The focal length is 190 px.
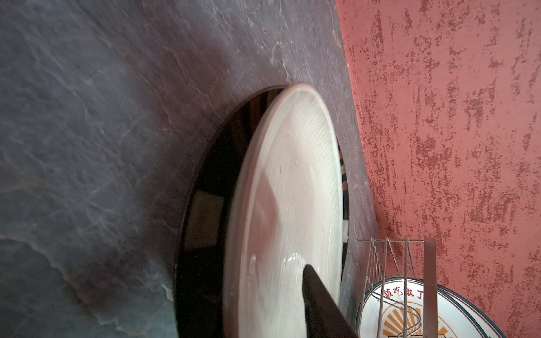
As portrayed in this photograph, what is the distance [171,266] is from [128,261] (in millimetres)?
21

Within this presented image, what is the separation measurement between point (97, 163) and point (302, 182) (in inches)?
5.32

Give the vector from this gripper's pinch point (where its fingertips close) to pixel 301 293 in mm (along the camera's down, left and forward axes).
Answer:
(45, -27, 60)

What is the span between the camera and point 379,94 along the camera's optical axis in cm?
36.4

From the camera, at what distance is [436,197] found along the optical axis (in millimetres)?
406

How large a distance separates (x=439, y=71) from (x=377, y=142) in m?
0.148

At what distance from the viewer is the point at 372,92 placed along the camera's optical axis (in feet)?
1.207

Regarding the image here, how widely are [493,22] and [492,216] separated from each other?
1.054 feet

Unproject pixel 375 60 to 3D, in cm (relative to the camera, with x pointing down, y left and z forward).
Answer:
(-17.9, -19.2, 34.0)

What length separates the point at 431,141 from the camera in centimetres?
35.7

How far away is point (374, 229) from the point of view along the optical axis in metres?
0.475

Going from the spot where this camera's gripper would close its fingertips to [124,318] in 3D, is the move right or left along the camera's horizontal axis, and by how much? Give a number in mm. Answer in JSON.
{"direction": "left", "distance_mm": 67}

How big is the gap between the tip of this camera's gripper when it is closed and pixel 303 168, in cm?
9.7

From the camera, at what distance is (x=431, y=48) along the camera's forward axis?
29.2cm

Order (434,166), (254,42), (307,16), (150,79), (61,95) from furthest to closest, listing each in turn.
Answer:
(434,166) → (307,16) → (254,42) → (150,79) → (61,95)

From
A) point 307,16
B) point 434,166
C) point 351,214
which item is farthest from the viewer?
point 434,166

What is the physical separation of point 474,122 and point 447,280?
16.60 inches

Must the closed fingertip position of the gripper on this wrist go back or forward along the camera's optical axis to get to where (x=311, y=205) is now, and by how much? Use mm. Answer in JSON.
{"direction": "forward", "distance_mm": 89}

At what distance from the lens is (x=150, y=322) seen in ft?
0.317

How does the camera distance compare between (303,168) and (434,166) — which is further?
(434,166)

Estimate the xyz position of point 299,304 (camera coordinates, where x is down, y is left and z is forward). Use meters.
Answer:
(0.102, -0.025, 0.152)

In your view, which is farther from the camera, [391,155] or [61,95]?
[391,155]

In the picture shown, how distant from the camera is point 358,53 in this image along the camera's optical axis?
34.9cm

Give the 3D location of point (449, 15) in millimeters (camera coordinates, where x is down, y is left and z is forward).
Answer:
(-200, -254, 266)

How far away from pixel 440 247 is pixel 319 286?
1.877 ft

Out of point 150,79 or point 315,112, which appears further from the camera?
point 315,112

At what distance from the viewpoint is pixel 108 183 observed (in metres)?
0.085
